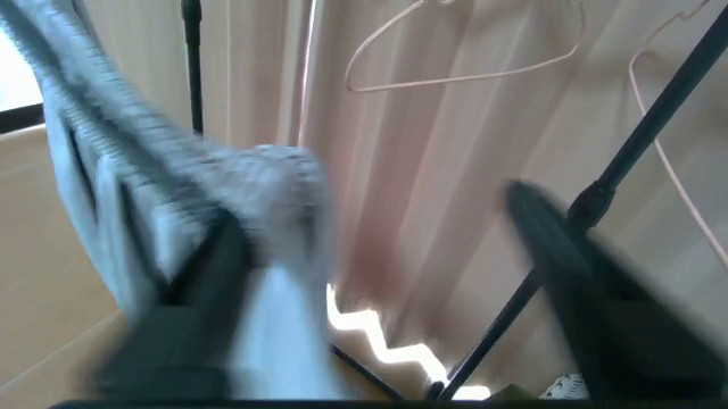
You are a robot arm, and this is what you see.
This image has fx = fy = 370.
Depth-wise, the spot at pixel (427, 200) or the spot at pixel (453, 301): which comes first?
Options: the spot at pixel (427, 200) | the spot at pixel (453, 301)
the spot at pixel (427, 200)
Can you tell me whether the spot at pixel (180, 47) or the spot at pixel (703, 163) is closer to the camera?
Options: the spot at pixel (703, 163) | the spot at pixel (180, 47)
the spot at pixel (703, 163)
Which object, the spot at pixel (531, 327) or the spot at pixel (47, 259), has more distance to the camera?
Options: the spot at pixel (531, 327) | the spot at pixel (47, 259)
the spot at pixel (47, 259)
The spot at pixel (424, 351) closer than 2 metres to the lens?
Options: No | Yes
Yes
